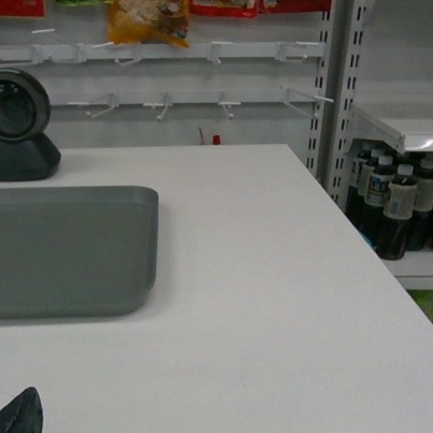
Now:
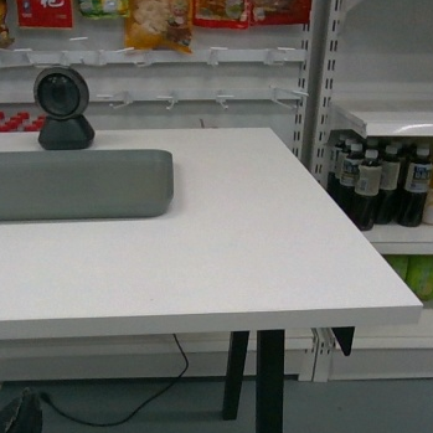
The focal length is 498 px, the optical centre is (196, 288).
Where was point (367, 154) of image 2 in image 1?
[400, 170]
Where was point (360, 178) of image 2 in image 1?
[391, 198]
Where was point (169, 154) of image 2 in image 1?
[154, 194]
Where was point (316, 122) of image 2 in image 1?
[336, 127]
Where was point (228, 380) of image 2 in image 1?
out of view
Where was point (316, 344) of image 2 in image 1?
hidden
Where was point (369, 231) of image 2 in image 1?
[399, 260]
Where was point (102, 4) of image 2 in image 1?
out of view
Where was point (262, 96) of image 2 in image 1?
[272, 98]
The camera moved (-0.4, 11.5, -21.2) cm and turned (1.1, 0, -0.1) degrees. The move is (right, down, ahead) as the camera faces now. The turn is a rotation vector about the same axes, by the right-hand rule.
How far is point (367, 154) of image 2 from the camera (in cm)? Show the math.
Match in image 1: (400, 170)
Lens distortion: small
With the camera's turn undone = (400, 170) rotated by (-1.1, 0, 0.1) degrees = (399, 180)
Shift in x = 399 - 367 = 32 px
Pixels from centre = 399 - 196 = 203 px
Depth = (focal length * move right - pixels from centre * move ahead) / shift = (498 * (-0.4) - 203 * (-21.2)) / 32 = (-199.2 - (-4303.6)) / 32 = 4104.4 / 32 = 128.3 cm
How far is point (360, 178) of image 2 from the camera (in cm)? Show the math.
Match in image 1: (391, 198)
Lens distortion: small
With the camera's turn undone = (391, 198) rotated by (-1.1, 0, 0.1) degrees = (391, 208)
Shift in x = 391 - 360 = 31 px
Pixels from centre = 391 - 196 = 195 px
Depth = (focal length * move right - pixels from centre * move ahead) / shift = (498 * (-0.4) - 195 * (-21.2)) / 31 = (-199.2 - (-4134)) / 31 = 3934.8 / 31 = 126.9 cm
